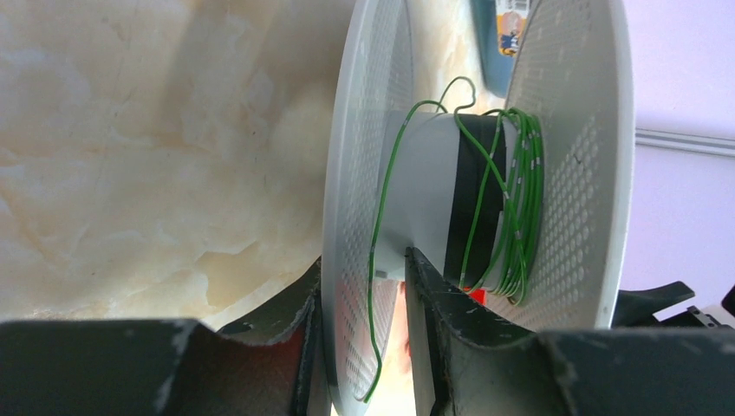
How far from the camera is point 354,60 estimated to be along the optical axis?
3.75 inches

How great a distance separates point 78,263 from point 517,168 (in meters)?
0.156

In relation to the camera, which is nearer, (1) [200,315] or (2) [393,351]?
(1) [200,315]

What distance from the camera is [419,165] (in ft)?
0.508

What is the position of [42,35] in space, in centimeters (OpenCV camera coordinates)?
(-8.4, -4.4, 9.4)

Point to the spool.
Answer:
(367, 173)

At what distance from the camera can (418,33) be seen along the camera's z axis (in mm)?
251

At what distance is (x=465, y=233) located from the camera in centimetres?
15.5

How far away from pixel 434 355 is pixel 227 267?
0.376 feet

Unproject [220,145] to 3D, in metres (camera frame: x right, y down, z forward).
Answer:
(-0.060, -0.025, 0.146)

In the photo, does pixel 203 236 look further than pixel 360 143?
Yes

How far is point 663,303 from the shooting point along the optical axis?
445 mm

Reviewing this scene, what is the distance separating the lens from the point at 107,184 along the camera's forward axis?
11.5 centimetres

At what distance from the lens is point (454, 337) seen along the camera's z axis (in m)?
0.064

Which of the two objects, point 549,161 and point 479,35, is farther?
point 479,35

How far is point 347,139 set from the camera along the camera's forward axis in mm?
95

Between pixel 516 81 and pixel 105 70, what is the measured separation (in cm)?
16.5

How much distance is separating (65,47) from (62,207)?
0.145ft
